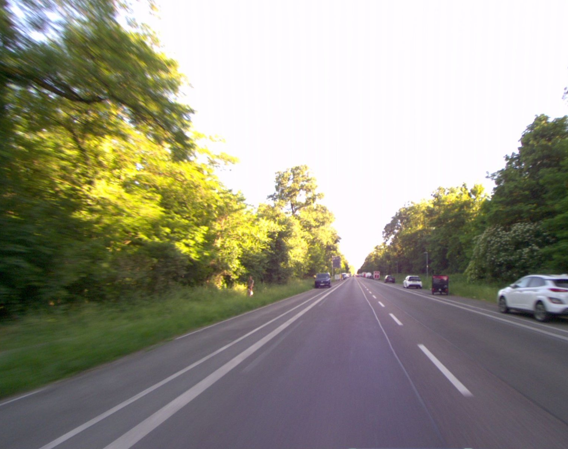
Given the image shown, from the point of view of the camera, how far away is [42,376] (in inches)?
260

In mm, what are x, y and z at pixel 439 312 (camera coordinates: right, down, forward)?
(6607, 3656, 13163)

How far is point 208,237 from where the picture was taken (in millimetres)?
25993

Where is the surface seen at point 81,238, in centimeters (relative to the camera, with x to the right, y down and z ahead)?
(-827, 74, 1661)

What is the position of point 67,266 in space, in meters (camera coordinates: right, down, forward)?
(-7.45, 1.63, 13.92)

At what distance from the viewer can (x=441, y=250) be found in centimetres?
5707

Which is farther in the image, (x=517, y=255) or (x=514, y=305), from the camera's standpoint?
(x=517, y=255)

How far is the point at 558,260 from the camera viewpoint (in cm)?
1983

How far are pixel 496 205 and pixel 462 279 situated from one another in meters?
14.2

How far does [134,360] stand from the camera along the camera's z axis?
8.23 m

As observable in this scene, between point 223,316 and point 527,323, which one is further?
point 223,316

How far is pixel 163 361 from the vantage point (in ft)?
25.1

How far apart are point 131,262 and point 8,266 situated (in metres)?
6.98

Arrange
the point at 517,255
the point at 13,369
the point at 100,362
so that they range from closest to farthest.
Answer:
the point at 13,369
the point at 100,362
the point at 517,255

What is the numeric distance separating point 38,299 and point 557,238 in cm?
3095

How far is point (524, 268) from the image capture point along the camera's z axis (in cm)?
2308

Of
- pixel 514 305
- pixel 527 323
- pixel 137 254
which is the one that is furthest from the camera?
pixel 137 254

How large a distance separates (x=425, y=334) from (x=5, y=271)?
40.2ft

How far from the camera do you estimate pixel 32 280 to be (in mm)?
12739

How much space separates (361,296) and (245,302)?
9412 mm

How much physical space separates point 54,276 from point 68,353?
5689 millimetres

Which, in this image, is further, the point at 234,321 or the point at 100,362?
the point at 234,321

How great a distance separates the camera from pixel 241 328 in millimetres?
11743
